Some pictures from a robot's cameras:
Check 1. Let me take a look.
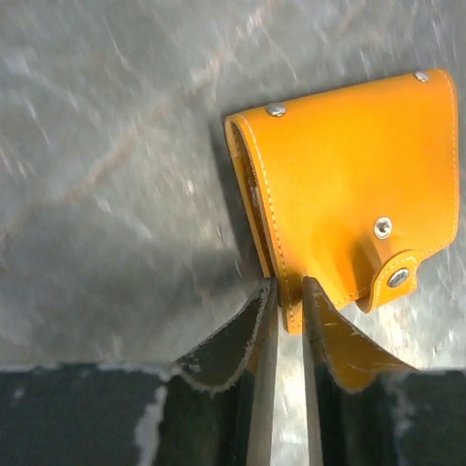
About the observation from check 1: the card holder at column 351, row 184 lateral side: right
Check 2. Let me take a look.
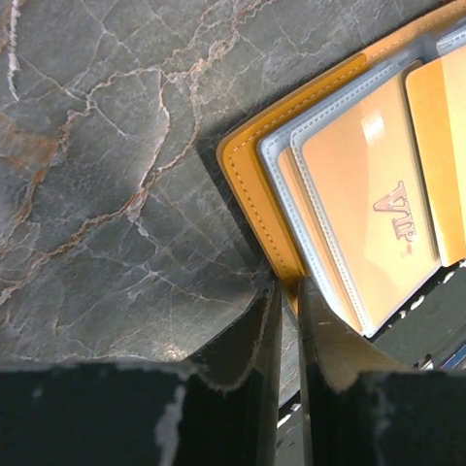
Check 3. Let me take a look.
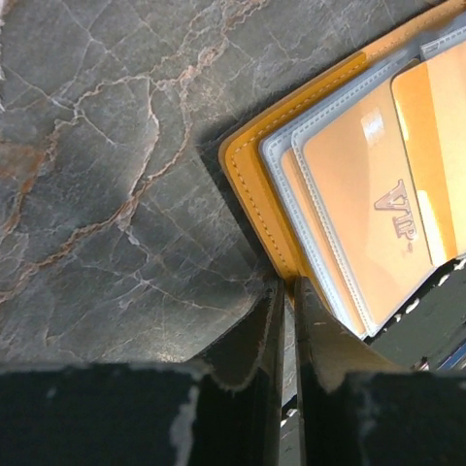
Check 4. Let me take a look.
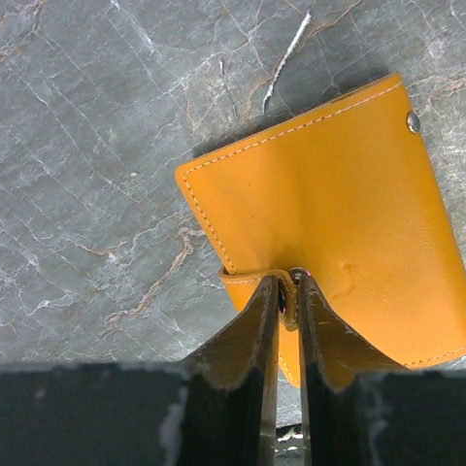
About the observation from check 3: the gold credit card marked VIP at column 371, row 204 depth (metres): 0.14
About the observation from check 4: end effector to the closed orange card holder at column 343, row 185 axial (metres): 0.02
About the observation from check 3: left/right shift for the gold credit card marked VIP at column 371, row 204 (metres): right 0.03
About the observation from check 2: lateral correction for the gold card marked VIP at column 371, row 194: right
